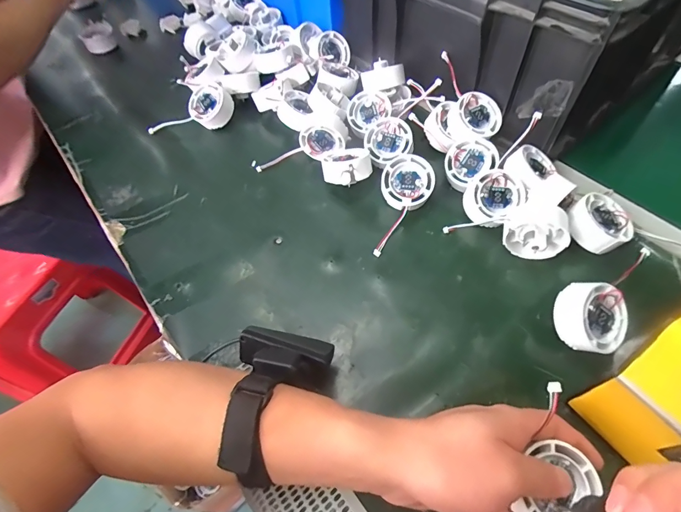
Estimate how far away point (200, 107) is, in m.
0.49
